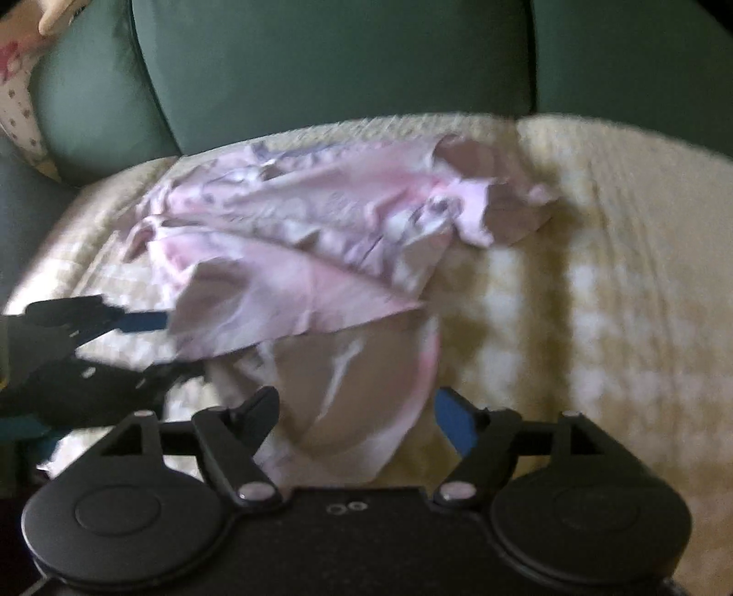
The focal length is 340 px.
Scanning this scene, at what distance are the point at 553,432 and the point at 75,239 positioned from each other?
31.13 inches

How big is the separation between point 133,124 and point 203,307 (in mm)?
591

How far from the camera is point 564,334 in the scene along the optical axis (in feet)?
0.656

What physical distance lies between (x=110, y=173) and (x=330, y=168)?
678 millimetres

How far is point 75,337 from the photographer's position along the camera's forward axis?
15.7cm

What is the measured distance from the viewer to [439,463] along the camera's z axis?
6.90 inches

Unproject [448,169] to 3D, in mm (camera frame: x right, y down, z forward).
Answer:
(81, -129, 282)

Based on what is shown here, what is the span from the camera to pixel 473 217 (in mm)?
241

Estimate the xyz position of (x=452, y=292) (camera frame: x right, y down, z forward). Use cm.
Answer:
(6.6, -1.5, 23.4)

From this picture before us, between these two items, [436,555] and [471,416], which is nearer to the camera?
[436,555]

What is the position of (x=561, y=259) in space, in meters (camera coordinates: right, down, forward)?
(0.157, -0.042, 0.230)

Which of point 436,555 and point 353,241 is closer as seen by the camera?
point 436,555

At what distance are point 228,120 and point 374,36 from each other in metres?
0.279

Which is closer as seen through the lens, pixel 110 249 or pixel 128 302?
pixel 128 302

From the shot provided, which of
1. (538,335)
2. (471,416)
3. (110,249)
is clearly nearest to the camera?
(471,416)

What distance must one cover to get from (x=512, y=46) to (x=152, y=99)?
0.576 metres

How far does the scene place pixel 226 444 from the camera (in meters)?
0.072

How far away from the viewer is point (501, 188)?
239 mm

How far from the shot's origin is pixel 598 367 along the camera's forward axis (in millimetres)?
178

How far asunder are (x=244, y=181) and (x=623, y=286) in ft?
1.381

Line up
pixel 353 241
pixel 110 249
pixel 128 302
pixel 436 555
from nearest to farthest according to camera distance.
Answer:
1. pixel 436 555
2. pixel 353 241
3. pixel 128 302
4. pixel 110 249

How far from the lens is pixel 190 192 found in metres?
0.417

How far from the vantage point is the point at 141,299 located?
13.22 inches
